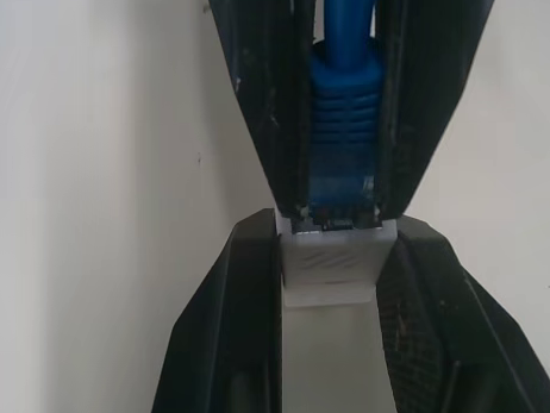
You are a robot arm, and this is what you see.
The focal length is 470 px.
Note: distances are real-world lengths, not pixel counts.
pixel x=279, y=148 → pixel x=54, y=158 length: 9.0 centimeters.
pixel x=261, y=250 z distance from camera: 7.5 centimeters.
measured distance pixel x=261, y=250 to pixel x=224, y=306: 1.2 centimeters.
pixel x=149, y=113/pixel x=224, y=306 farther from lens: Pixel x=149, y=113.
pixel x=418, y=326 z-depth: 6.8 centimeters.
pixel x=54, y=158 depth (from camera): 12.9 centimeters.
